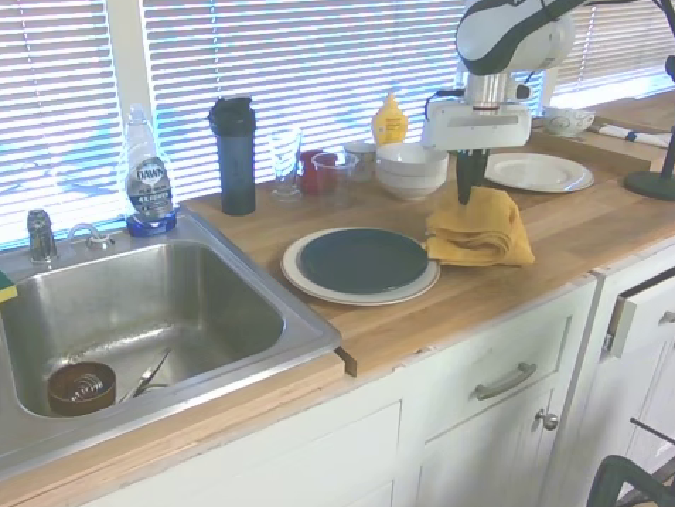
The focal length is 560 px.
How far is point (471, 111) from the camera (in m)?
0.913
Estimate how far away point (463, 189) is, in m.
0.975
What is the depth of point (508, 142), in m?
0.955
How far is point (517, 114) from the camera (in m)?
0.945
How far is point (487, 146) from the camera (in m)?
0.953
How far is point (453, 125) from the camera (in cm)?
91.1
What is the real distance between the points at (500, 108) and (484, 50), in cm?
19.6
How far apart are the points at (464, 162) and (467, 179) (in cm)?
3.1
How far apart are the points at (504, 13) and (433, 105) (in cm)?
19.5
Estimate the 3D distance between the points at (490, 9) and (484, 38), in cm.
3.8
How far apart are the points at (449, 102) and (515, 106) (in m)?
0.117
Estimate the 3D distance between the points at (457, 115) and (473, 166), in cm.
9.9
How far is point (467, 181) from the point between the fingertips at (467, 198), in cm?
3.8
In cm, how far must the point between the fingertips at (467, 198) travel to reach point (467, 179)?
4.3
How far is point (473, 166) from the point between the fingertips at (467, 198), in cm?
6.2
